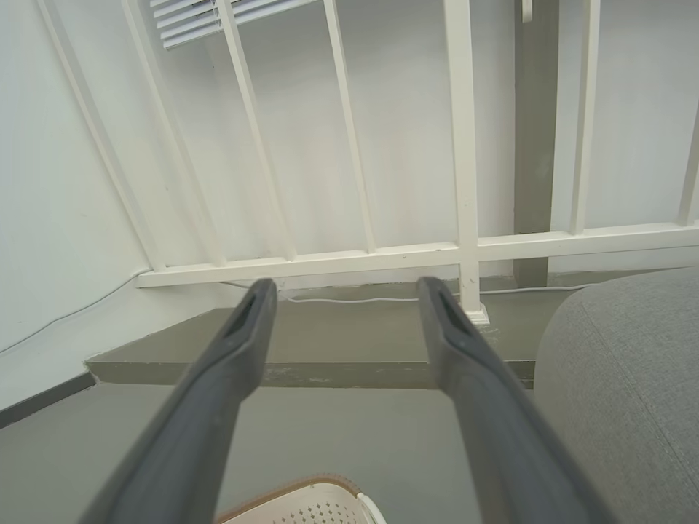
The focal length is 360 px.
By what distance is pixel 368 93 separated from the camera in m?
0.875

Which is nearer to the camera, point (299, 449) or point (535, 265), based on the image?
point (299, 449)

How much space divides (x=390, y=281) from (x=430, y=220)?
21.3 centimetres

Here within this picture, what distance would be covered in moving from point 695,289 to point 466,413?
42.7 centimetres

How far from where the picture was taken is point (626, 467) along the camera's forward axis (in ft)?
0.903

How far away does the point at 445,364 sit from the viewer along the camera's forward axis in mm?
85

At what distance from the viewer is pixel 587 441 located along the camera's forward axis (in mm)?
328

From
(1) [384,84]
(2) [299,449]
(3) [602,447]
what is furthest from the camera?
(1) [384,84]

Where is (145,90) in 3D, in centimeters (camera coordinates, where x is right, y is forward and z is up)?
(-49.3, 82.6, 41.5)

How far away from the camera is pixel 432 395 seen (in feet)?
2.376

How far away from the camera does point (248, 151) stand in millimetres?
985

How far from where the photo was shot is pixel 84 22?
725mm

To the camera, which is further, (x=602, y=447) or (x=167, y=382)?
(x=167, y=382)

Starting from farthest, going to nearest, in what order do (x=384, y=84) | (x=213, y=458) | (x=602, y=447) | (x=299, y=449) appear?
1. (x=384, y=84)
2. (x=299, y=449)
3. (x=602, y=447)
4. (x=213, y=458)

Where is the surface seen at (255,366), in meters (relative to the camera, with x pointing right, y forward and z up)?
(-0.022, 0.085, -0.025)

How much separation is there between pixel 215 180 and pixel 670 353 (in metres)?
1.002

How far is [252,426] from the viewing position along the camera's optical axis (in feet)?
2.401

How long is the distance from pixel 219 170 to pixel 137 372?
59.0 centimetres

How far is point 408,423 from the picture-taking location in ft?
2.216

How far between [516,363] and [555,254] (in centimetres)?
22.6

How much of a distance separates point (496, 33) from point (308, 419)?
3.029 ft

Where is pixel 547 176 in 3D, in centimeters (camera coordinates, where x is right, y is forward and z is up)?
(45.3, 82.8, 19.6)
